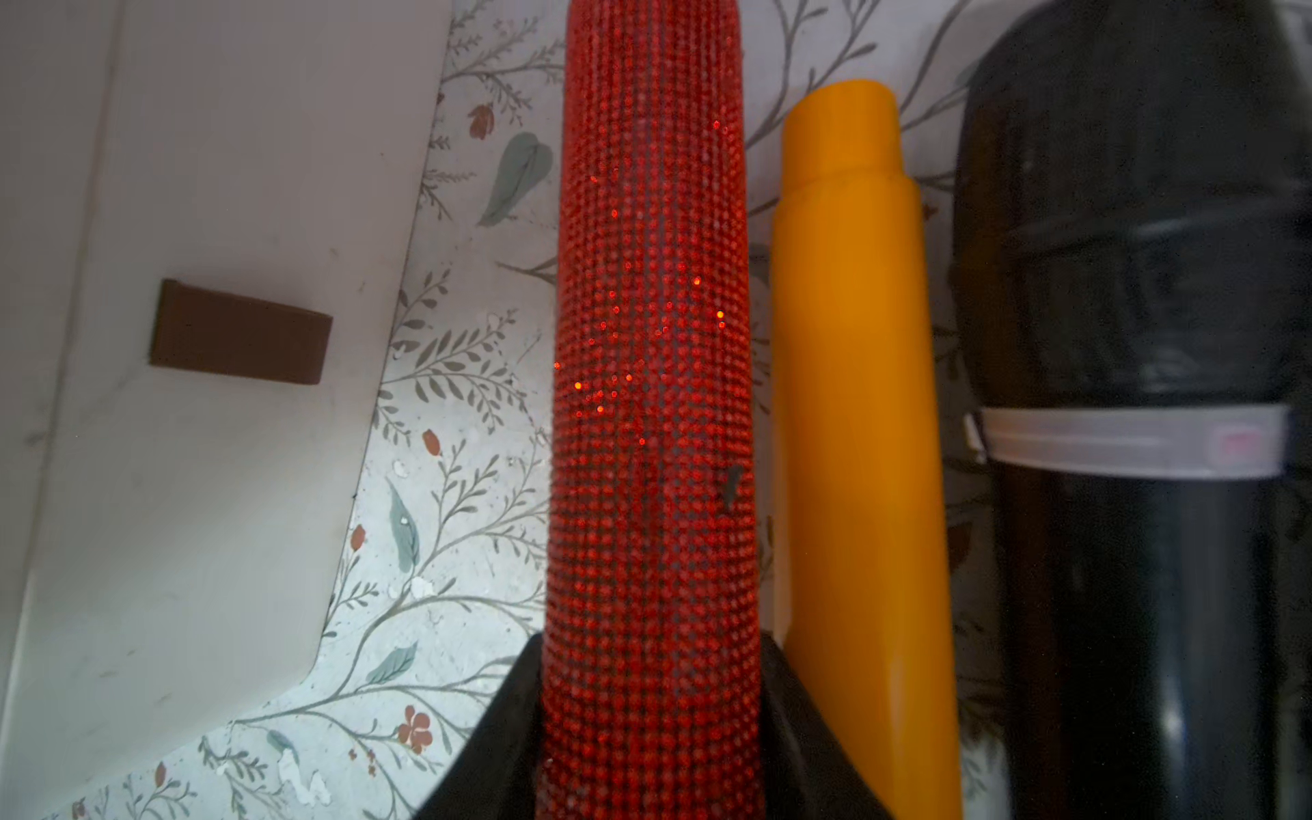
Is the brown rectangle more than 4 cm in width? no
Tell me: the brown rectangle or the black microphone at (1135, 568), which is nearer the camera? black microphone
